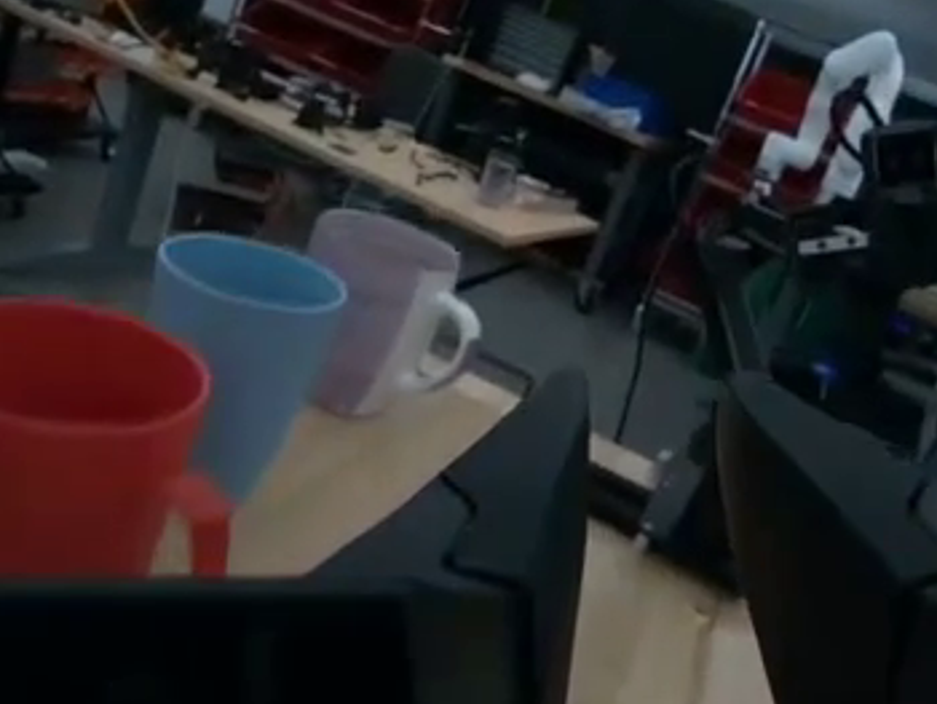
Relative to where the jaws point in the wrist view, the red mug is 3.2 inches down.
